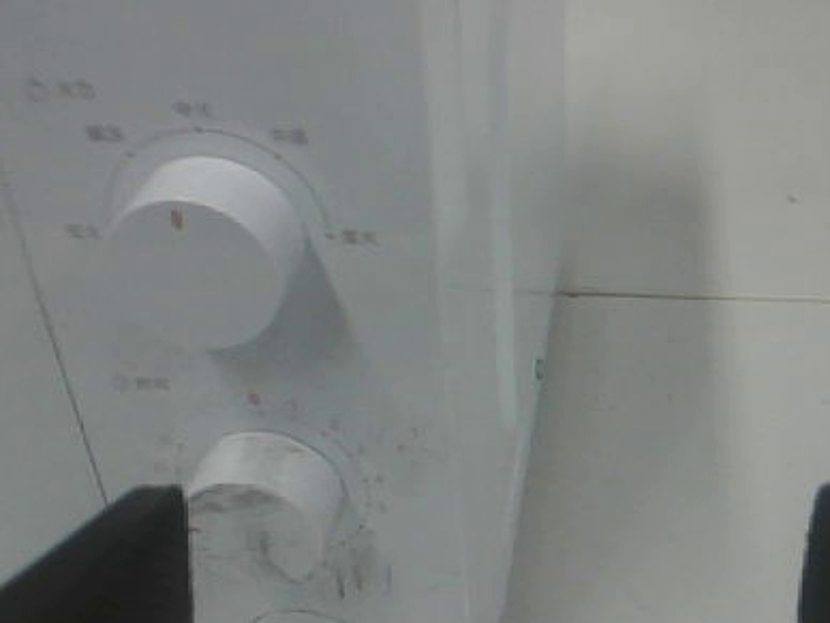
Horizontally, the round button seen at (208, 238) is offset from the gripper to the left.
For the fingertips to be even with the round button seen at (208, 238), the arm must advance 0.10 m.
